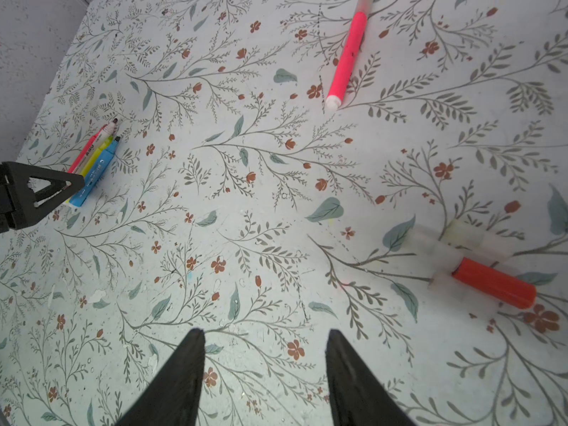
Input: After a 3 centimeters push forward along its pointing axis, is the end effector still shy of the red cap @ (493,282)? Return JSON.
Output: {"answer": true}
Input: Right or left: which way to slide the gripper toward the red cap @ (493,282)? Return JSON.
Output: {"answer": "right"}
